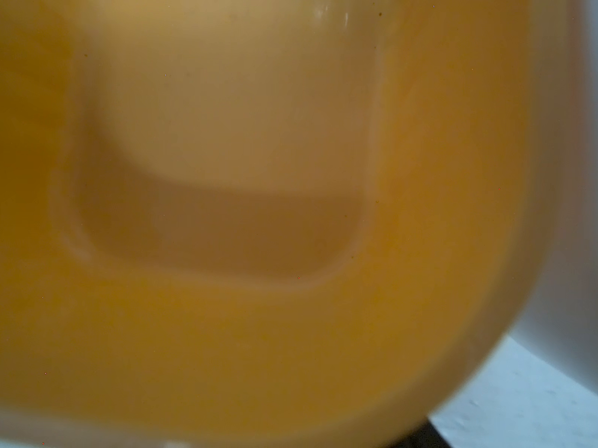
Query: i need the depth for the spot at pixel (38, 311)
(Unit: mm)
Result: around 72 millimeters
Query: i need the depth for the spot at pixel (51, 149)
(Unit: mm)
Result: around 108 millimeters
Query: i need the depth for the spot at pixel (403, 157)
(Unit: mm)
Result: around 85 millimeters
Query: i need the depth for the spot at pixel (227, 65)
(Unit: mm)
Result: around 109 millimeters
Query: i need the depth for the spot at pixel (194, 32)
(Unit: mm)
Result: around 111 millimeters
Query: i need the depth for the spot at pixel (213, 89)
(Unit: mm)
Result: around 109 millimeters
